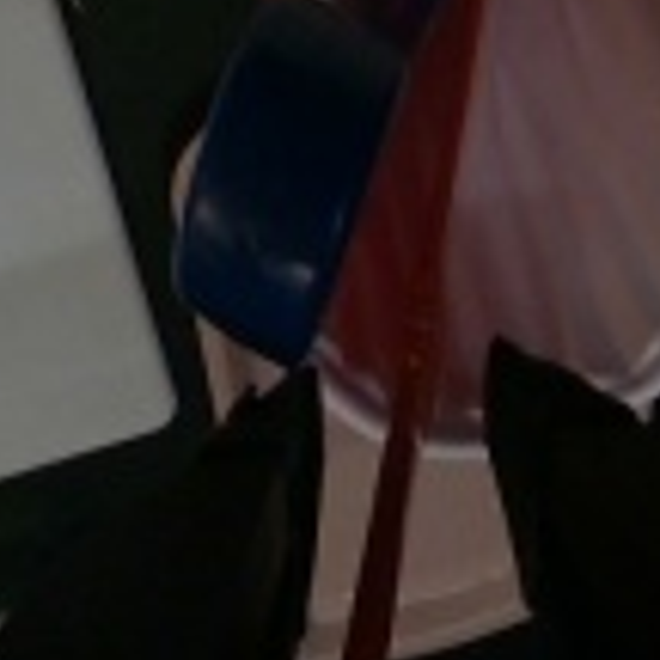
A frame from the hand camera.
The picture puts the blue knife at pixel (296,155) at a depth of 7.8 cm.
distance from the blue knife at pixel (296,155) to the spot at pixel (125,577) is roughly 3.3 cm
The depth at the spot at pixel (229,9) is 23.5 cm.
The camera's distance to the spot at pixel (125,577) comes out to 8.8 cm.
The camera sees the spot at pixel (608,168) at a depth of 19.4 cm.
